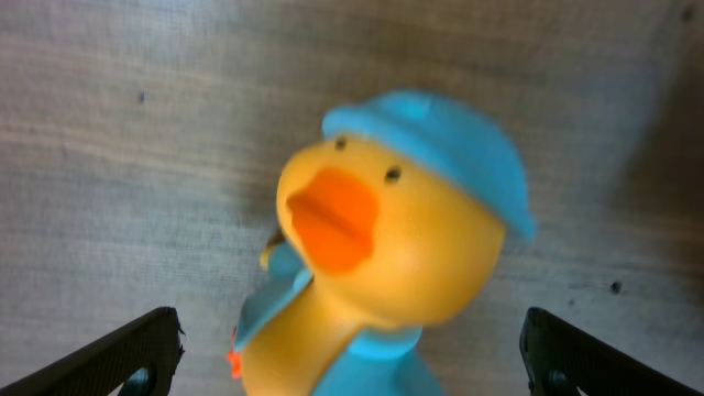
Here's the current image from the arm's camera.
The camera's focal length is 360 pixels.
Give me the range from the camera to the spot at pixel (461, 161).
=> Depth: 6.7 cm.
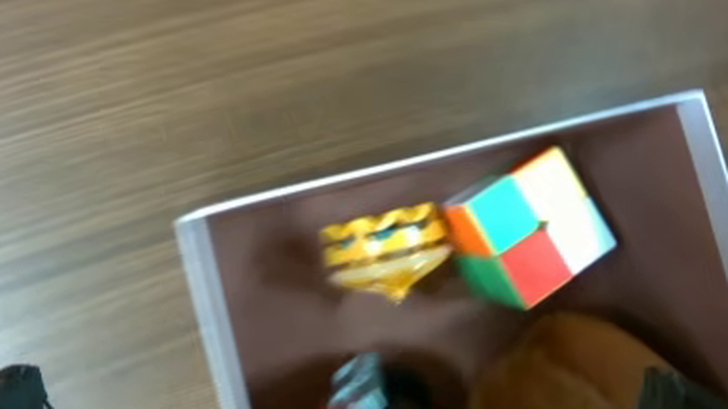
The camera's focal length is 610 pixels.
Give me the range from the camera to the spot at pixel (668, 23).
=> Depth: 32.6 cm.
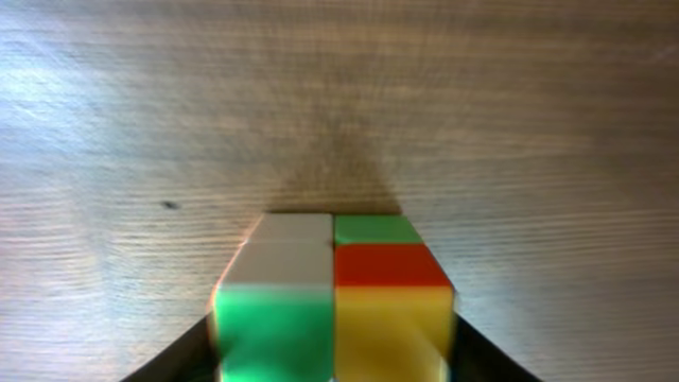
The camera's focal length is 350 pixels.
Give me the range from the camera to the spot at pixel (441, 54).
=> Depth: 10.8 cm.
